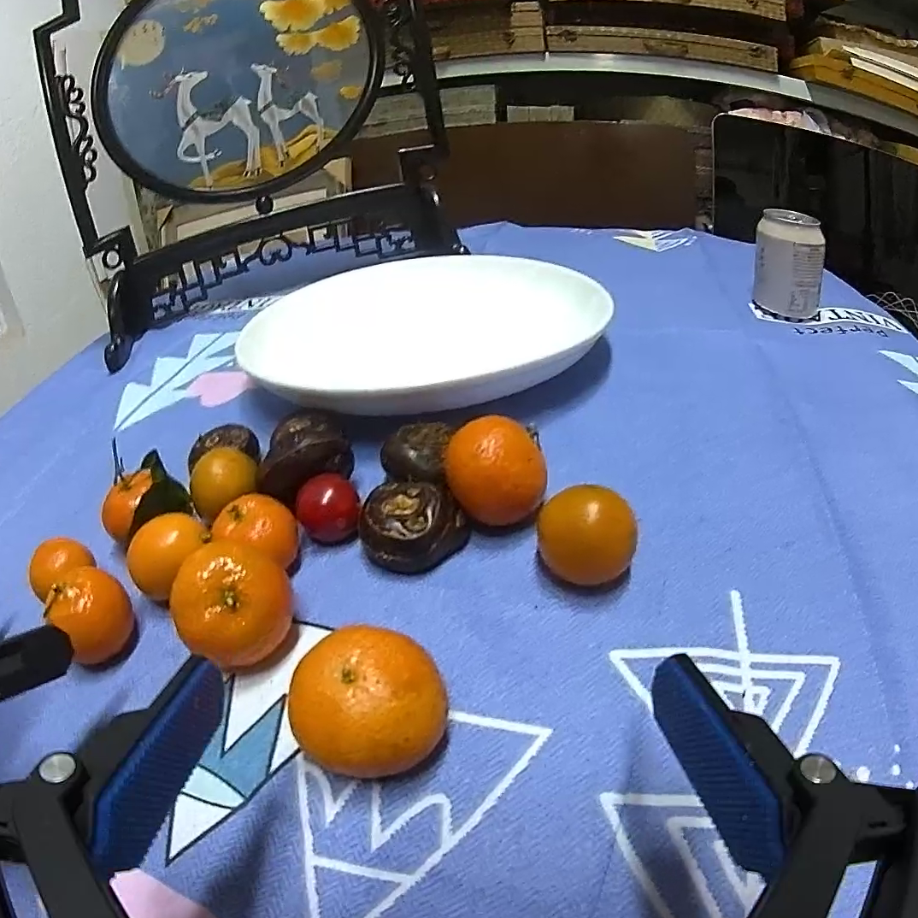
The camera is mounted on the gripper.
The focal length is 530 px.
[request] Measured side to side, is the small red tomato at column 329, row 503 larger than 1 cm?
[reply] yes
[request] Figure out whether the orange fruit at column 367, row 696 or the white oval ceramic plate at column 409, row 337 is nearer the camera. Answer in a sentence.
[reply] Between the orange fruit at column 367, row 696 and the white oval ceramic plate at column 409, row 337, the nearer to the camera turns out to be the orange fruit.
